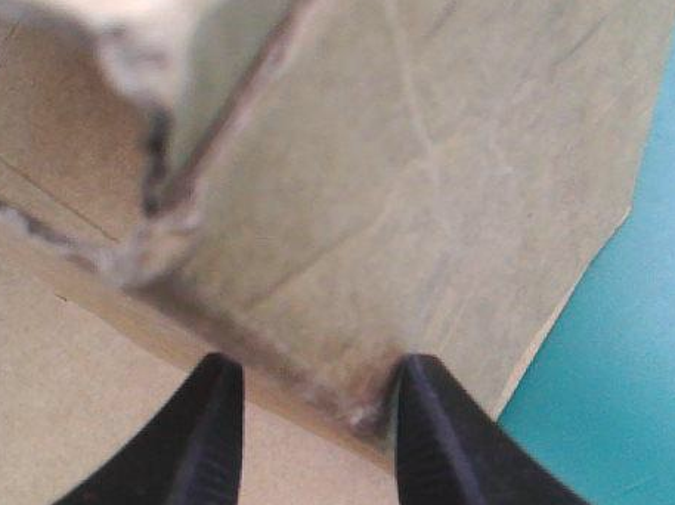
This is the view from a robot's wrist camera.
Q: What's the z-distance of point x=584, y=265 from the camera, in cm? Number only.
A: 19.4
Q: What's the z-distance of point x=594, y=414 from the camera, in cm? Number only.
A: 22.3
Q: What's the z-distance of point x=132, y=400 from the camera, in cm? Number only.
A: 27.6
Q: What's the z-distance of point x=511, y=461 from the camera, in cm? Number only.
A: 8.8
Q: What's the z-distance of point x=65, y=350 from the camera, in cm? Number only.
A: 29.0
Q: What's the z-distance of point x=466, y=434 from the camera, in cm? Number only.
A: 9.4
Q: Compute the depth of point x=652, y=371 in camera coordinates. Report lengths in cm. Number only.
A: 21.9
